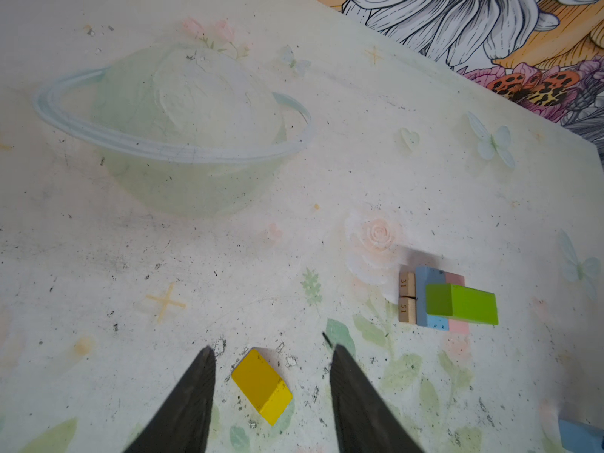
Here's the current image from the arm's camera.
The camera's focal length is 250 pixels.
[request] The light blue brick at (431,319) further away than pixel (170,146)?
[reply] yes
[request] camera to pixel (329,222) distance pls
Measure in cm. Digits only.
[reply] 29.7
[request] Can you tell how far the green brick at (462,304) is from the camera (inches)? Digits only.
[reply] 10.5
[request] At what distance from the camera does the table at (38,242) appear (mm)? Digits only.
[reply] 180
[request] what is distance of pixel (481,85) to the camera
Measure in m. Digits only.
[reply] 0.525
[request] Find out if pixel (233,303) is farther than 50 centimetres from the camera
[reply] no
